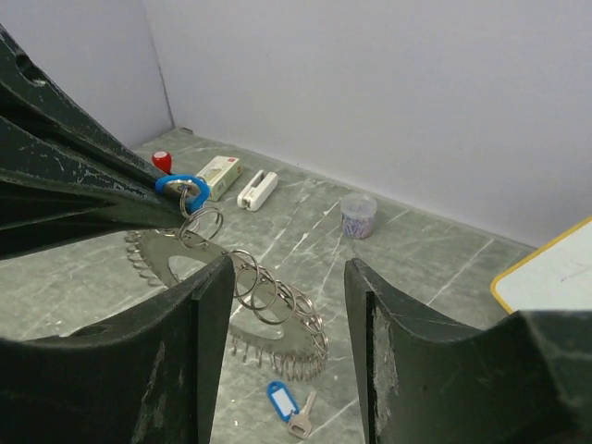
[INFO] nearer of the small metal key at pixel (299, 425) and the white stapler at pixel (255, 193): The small metal key.
[INFO] required jaw opening for the white stapler at pixel (255, 193): 44mm.
[INFO] greater camera distance (the blue tag at pixel (194, 203), the tiny blue-tagged key at pixel (280, 397)): The tiny blue-tagged key.
